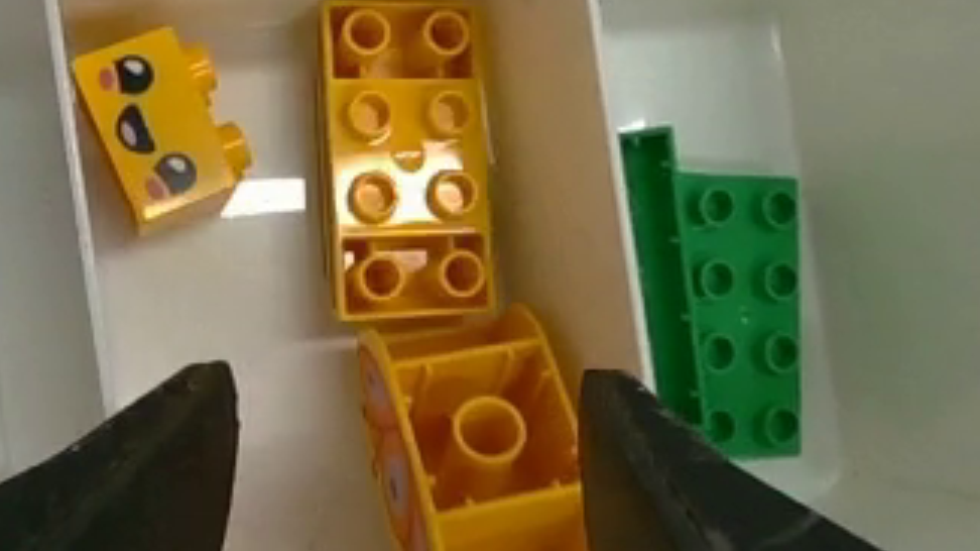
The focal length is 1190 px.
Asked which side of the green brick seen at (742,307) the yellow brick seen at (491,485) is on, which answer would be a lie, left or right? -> right
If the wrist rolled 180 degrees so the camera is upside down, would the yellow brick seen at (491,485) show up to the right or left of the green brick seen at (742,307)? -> right
